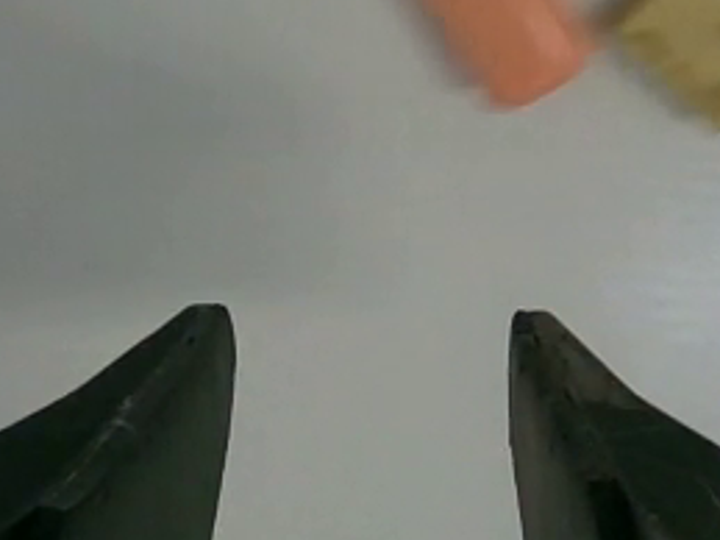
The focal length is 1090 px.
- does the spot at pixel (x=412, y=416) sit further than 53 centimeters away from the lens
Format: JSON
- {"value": false}
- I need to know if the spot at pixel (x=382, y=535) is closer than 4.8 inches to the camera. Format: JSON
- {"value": false}
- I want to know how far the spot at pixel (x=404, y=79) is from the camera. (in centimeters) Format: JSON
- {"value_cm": 22.3}
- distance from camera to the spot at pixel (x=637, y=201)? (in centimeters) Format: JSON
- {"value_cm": 23.4}
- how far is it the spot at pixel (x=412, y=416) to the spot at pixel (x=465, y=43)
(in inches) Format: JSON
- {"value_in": 3.7}
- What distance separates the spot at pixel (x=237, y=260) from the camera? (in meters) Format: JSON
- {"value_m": 0.243}
